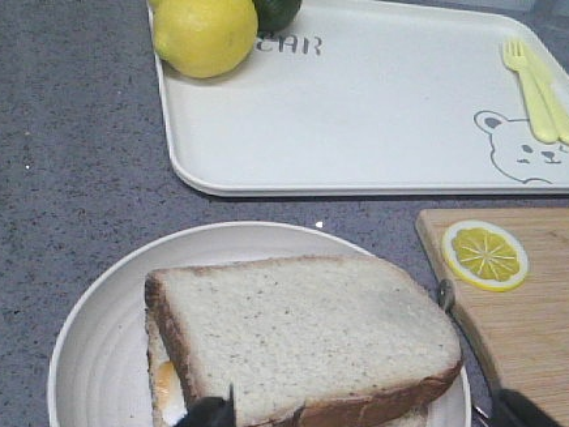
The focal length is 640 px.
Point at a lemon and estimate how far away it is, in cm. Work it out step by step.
Position in the image: (205, 33)
Opposite edges: (153, 39), (255, 39)
Size in the image = 255 - 153 = 102 px
Physical size ≈ 7.3 cm
Distance = focal length × physical size / size in the image = 640 × 7.3 / 102 = 45.8 cm
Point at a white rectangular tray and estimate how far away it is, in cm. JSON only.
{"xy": [371, 118], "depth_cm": 51.1}
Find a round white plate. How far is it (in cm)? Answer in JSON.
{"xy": [97, 392], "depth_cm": 29.8}
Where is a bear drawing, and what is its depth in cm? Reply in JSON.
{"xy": [544, 150], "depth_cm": 53.8}
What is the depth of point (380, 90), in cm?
54.0
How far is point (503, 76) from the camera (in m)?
0.60
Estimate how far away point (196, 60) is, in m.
0.46
